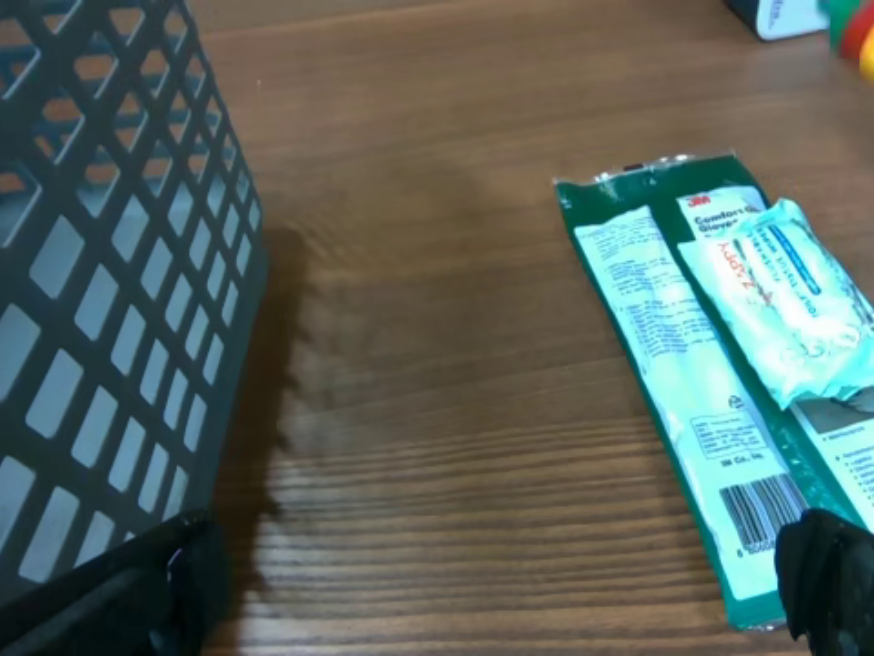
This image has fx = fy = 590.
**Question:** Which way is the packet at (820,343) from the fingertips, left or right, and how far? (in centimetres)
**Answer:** 15.5 cm to the right

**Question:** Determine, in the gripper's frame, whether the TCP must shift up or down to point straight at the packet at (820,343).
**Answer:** down

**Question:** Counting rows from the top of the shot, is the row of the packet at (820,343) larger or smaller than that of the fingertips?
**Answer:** smaller

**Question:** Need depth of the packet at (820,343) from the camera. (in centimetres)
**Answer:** ~29.5 cm

